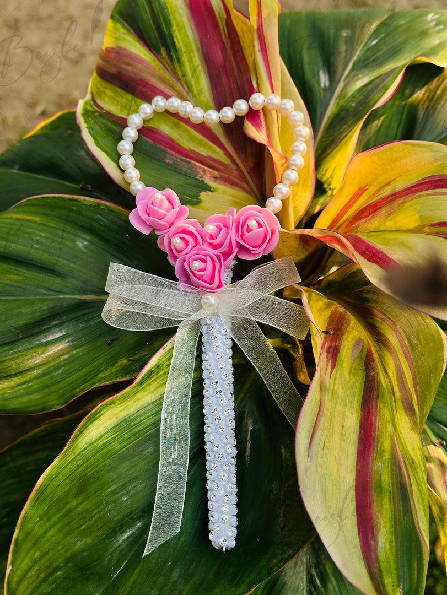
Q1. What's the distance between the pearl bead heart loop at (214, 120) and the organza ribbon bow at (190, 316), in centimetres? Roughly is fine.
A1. 10 cm

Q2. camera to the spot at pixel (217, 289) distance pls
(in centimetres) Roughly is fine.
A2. 33 cm

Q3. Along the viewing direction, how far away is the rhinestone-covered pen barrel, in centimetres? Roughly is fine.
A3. 33 cm

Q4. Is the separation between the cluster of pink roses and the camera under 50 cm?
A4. Yes

